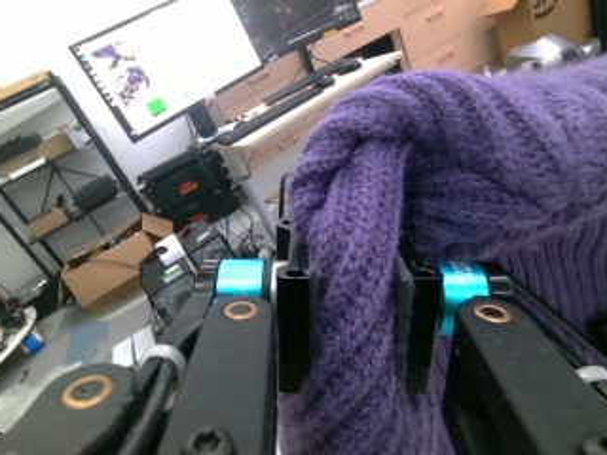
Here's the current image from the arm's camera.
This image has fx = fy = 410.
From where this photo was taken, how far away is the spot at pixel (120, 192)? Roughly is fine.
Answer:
271 centimetres
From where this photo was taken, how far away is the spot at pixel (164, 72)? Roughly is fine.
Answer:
150 centimetres
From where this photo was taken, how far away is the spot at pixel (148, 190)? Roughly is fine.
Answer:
266 centimetres
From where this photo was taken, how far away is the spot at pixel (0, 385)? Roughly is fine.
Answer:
208 centimetres
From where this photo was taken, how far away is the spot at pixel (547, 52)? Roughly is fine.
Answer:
214 centimetres
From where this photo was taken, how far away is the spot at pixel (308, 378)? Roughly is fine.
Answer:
8 centimetres
